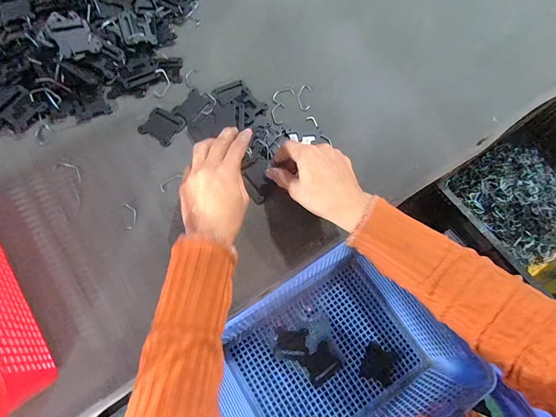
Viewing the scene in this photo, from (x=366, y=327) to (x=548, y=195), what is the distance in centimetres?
39.7

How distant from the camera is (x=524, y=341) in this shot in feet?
0.870

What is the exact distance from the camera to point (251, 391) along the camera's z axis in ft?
1.404

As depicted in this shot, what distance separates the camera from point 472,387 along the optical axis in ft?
1.173

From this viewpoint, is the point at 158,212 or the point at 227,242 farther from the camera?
the point at 158,212

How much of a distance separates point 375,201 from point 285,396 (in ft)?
1.011

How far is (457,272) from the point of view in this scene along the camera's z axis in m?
0.284

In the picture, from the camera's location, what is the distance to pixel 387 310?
18.75 inches

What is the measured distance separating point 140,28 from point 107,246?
0.316m

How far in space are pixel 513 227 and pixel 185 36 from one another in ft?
2.072

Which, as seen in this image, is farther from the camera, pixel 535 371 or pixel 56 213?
pixel 56 213

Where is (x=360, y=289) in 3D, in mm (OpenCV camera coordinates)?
(132, 129, 488)

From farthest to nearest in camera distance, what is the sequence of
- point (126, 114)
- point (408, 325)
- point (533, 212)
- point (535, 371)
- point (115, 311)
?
1. point (533, 212)
2. point (408, 325)
3. point (126, 114)
4. point (115, 311)
5. point (535, 371)

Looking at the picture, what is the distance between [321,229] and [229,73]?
269 millimetres

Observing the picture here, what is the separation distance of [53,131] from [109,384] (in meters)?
0.323

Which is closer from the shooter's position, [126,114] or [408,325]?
[126,114]

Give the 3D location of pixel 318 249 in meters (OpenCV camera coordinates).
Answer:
(0.049, 0.050, 0.374)

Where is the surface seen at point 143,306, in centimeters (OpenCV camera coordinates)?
(-15.2, 11.1, 34.6)

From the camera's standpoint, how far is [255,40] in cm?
47.7

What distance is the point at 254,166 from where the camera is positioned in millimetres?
399

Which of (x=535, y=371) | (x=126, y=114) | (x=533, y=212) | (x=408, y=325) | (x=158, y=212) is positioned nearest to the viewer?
(x=535, y=371)

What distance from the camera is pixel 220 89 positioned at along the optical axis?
0.439 m

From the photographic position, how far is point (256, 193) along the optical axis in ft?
1.273
